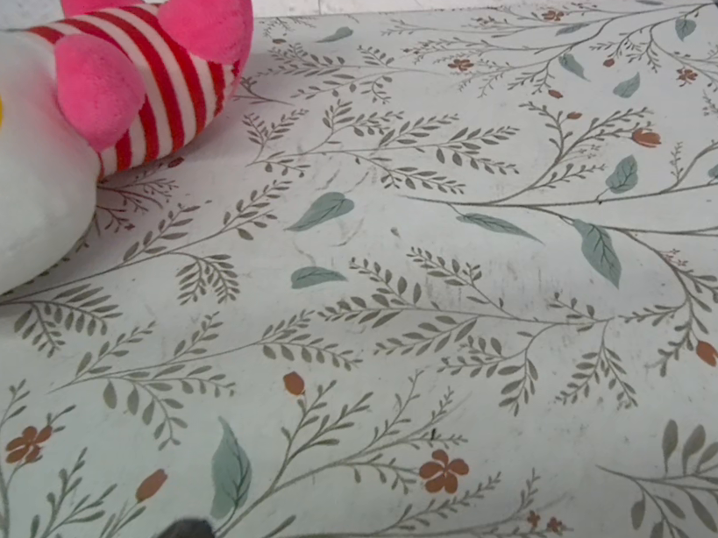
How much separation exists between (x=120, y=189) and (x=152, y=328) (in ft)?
0.299

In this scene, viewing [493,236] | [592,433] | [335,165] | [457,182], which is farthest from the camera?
[335,165]

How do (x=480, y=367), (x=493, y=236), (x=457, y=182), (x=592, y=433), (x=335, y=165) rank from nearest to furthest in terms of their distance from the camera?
(x=592, y=433)
(x=480, y=367)
(x=493, y=236)
(x=457, y=182)
(x=335, y=165)

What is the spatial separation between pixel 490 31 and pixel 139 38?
0.708 feet

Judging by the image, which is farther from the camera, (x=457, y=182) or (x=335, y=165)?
(x=335, y=165)

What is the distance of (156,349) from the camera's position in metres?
0.251

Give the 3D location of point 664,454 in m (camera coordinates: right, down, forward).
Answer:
(0.103, 0.059, 0.185)

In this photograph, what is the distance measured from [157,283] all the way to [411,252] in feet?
0.344

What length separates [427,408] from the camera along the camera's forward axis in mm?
214

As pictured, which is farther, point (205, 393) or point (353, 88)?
point (353, 88)

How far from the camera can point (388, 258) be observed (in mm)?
263

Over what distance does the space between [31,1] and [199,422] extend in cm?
39.7

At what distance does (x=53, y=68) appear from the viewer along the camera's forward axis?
0.855 feet

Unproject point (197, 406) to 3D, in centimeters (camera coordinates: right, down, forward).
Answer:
(-5.3, 4.4, 23.2)

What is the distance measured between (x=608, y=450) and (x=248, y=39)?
0.238 metres

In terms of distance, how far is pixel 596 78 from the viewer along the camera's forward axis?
333 mm

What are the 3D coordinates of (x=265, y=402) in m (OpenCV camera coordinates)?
(-0.030, 0.043, 0.227)

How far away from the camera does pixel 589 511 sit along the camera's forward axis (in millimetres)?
179

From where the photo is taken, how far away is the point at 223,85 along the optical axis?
12.01 inches

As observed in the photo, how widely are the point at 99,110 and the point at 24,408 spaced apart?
0.104m

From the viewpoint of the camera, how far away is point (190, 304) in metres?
0.264

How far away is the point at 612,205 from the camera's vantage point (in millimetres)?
263

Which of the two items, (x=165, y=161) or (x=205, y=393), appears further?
(x=165, y=161)
